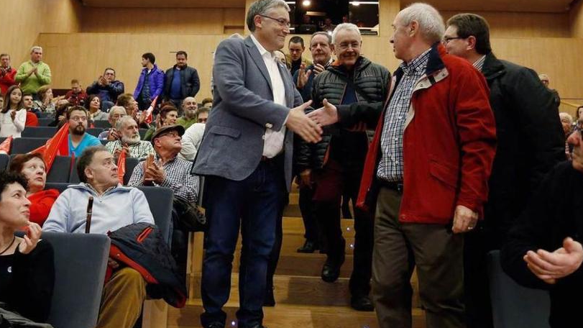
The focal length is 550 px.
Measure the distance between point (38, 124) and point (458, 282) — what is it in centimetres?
528

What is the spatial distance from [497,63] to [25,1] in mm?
9183

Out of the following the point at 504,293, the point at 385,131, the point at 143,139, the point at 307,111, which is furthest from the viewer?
the point at 143,139

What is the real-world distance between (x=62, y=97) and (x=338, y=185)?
20.0 feet

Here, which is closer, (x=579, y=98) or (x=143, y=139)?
(x=143, y=139)

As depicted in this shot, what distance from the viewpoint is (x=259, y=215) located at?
1971mm

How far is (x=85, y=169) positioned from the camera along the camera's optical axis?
7.86 feet

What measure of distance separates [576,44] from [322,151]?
335 inches

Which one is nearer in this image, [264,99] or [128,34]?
[264,99]

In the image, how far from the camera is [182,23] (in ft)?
35.2

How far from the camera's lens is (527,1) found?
1002cm

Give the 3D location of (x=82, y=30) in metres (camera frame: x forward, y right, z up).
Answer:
(10.90, -4.20, 2.68)

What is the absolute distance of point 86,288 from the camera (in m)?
1.63

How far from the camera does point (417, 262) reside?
1643 millimetres

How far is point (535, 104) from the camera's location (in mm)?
1850

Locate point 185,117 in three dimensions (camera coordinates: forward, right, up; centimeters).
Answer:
(471, -91, 40)

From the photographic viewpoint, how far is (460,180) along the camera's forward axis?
1.64 meters

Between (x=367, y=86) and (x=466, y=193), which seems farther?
(x=367, y=86)

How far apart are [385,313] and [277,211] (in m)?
0.65

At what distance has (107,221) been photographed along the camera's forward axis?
7.14 feet

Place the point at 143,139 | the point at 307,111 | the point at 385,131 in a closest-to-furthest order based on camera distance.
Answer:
the point at 385,131 < the point at 307,111 < the point at 143,139

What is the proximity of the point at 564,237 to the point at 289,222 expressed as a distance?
89.4 inches

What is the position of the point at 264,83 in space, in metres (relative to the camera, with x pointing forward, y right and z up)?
(2.05, -0.10, 0.30)
